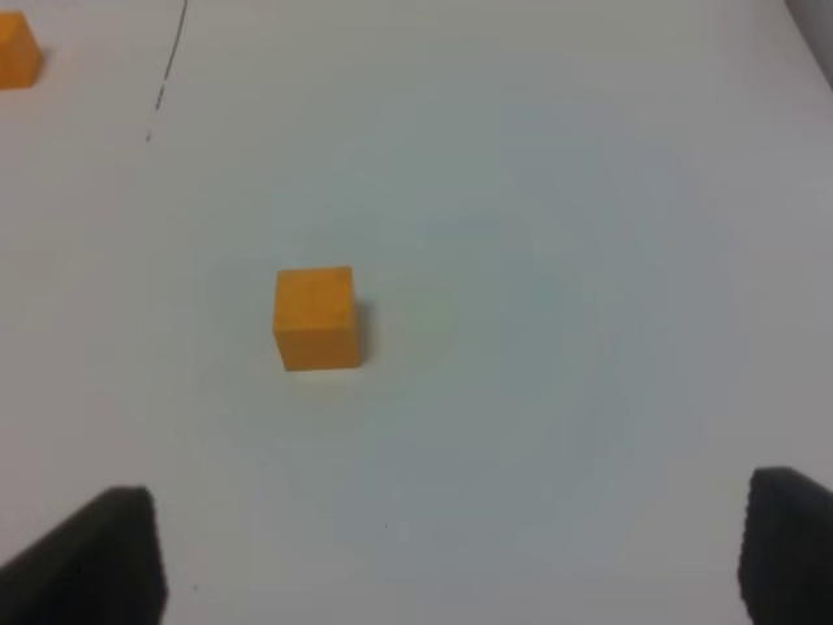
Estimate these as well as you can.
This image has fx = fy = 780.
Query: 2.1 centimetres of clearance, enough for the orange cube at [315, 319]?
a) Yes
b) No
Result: b
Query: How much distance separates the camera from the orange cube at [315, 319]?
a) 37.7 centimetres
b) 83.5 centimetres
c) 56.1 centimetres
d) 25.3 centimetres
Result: a
